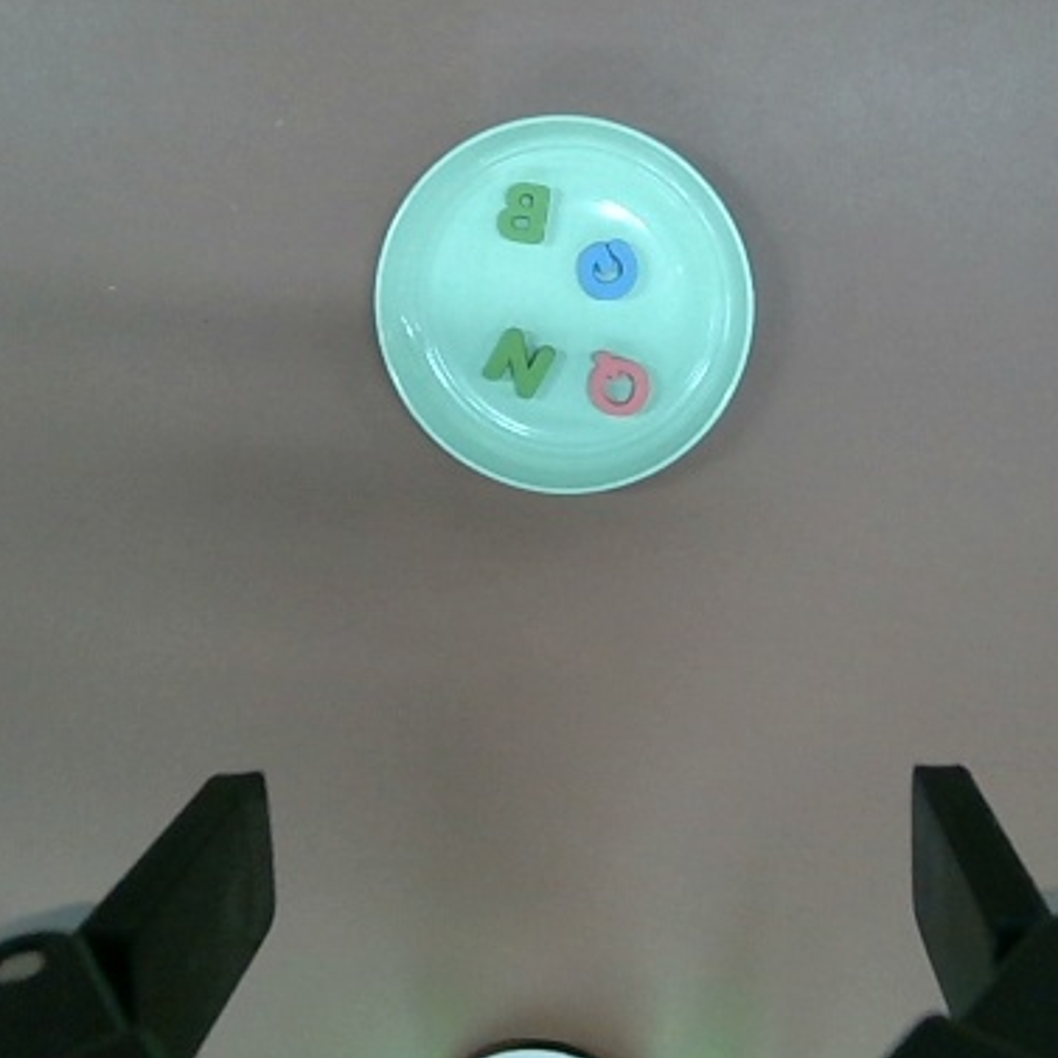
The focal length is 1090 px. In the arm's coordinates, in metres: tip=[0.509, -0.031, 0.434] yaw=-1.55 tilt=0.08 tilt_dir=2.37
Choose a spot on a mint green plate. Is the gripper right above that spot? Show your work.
Mint green plate: at (565, 304)
Spot straight below the gripper: (681, 363)
Error right in the picture ~ -0.062 m
Error up in the picture ~ 0.032 m
Picture right, in the arm's axes = (cos(yaw), sin(yaw)) = (cos(-1.55), sin(-1.55)) = (0.021, -1.000)
Picture up, in the arm's axes = (-sin(yaw), cos(yaw)) = (1.000, 0.021)
Move = error right * picture right + error up * picture up = -0.062 * (0.021, -1.000) + 0.032 * (1.000, 0.021) = (0.031, 0.063) m
Target = tip + move = (0.509, -0.031) + (0.031, 0.063) = (0.540, 0.032) m
Distance to move = sqrt(0.031**2 + 0.063**2) = 0.070 m
Lined up (within 0.02 m)? 0.070 >= 0.02, so no
